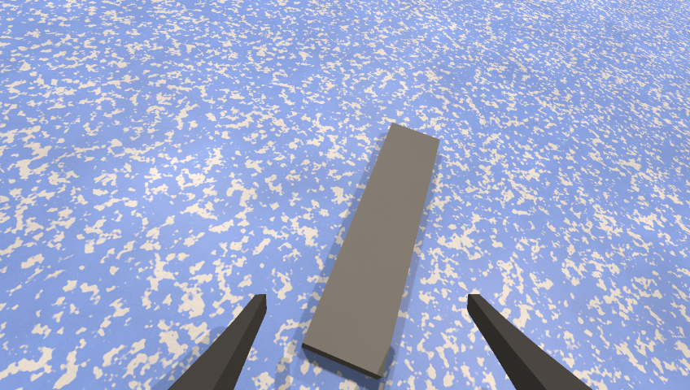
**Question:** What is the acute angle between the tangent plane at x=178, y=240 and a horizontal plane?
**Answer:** 0°

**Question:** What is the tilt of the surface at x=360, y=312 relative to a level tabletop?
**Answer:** 0°

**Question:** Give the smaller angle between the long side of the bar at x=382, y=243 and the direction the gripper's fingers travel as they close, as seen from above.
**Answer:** 71°

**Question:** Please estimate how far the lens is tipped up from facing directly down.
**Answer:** 37°

